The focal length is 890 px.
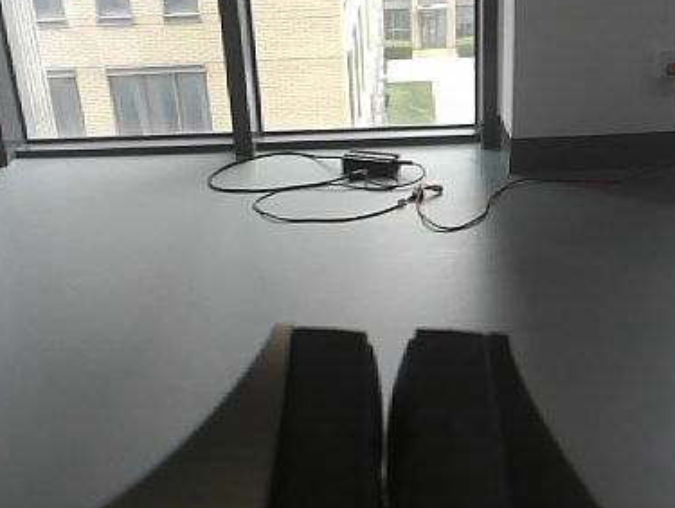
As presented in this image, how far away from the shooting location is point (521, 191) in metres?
2.549

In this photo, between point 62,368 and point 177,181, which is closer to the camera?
point 62,368

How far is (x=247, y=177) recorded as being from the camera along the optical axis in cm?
288.4

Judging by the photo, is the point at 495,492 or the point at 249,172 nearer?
the point at 495,492

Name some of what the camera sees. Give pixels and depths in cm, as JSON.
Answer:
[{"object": "grey floor", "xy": [80, 346], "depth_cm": 200.0}]

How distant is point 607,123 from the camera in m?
2.769

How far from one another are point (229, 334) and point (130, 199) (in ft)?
3.258

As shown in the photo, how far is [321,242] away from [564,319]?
749mm

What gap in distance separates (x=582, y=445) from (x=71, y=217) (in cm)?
172.8

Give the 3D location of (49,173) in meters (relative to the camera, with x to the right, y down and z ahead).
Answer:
(-0.990, -0.278, 3.087)

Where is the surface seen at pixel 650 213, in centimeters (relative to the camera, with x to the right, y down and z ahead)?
(85.2, -11.0, 239.9)

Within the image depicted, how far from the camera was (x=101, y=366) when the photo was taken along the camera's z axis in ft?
6.223

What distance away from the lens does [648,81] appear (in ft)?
8.761

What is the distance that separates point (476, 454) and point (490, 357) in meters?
0.020

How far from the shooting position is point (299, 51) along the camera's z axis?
304.1 cm

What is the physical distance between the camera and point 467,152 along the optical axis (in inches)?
113.18

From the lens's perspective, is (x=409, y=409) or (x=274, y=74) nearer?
(x=409, y=409)

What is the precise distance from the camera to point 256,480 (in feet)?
0.290
